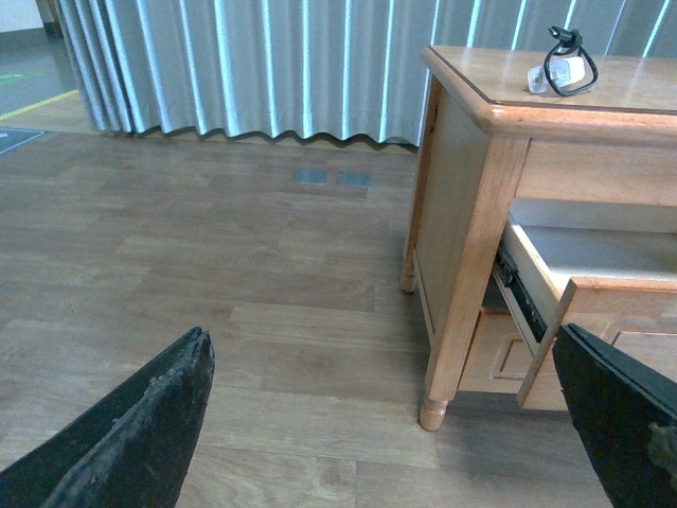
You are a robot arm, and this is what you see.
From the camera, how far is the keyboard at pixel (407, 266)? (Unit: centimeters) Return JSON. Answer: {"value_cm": null}
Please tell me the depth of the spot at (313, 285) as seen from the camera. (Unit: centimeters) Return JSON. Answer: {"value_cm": 100.2}
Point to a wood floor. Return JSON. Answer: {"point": [213, 265]}
